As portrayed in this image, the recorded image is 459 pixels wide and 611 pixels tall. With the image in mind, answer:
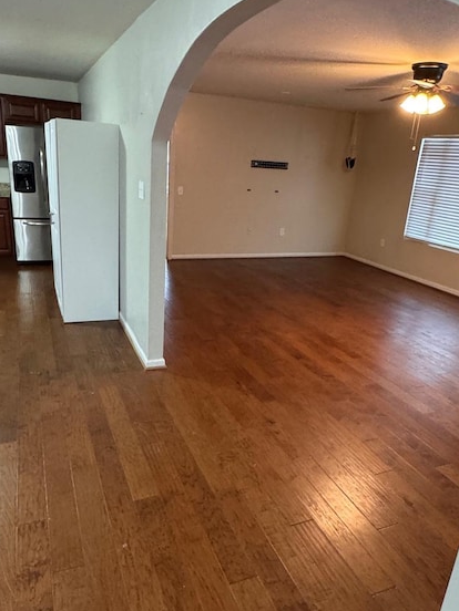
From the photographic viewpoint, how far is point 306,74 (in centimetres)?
473

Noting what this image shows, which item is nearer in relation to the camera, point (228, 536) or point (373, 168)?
point (228, 536)

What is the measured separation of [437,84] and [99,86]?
3336 mm

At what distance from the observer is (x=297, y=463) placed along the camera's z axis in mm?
2390

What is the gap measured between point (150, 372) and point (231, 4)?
2.31 metres

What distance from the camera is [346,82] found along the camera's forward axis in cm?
503

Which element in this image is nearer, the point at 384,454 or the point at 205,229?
the point at 384,454

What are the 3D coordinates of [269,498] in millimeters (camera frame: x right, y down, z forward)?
(191, 916, 2117)

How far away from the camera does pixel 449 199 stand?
618 cm

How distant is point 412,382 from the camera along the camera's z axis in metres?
3.47

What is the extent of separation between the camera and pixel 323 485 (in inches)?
87.7

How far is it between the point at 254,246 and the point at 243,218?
518mm

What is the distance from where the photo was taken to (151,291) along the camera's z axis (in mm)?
3238

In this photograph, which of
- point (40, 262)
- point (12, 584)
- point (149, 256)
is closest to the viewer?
point (12, 584)

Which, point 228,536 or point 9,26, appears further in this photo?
point 9,26

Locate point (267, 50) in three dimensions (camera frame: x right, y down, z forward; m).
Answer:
(0.32, -2.11, 3.80)

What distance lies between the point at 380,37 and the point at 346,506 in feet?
10.0

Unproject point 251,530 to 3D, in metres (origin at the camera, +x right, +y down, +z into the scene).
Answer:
(0.09, 0.97, 1.92)

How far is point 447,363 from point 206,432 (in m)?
2.36

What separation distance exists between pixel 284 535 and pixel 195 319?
9.12 feet

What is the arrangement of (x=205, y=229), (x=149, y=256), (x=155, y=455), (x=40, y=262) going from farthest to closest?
(x=205, y=229), (x=40, y=262), (x=149, y=256), (x=155, y=455)

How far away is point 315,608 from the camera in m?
1.60

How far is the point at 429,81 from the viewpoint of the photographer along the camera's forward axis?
397cm
